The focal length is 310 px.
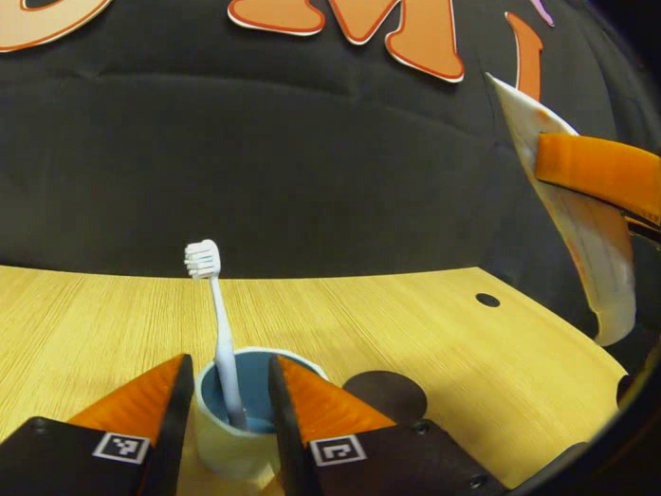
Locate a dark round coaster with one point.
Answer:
(389, 394)

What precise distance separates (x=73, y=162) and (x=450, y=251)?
698mm

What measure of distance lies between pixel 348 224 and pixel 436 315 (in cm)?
22.0

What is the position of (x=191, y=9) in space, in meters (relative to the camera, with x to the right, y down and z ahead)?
(-0.131, -0.328, 0.227)

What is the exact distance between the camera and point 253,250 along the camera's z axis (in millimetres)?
438

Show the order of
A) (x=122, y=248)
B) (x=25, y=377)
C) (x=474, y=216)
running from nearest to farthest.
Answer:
(x=25, y=377) → (x=122, y=248) → (x=474, y=216)

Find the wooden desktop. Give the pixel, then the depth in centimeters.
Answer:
(47, 328), 21.9 centimeters

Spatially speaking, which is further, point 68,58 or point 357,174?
point 357,174

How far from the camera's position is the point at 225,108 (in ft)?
1.041

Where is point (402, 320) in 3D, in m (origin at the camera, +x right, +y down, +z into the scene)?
(0.112, 0.118, 0.433)

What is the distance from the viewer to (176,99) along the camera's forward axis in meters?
0.286

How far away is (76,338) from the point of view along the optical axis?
9.06 inches

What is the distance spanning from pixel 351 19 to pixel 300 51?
10.2 cm

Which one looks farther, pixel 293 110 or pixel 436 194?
pixel 436 194

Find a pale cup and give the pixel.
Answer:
(228, 447)

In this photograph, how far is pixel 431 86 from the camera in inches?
16.58

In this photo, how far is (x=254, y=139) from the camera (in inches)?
13.95

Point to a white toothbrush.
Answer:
[227,371]

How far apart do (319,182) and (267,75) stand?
0.181m

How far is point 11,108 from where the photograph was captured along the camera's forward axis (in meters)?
0.179

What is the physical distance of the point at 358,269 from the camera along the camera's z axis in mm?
539

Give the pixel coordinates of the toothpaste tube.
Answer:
[588,243]
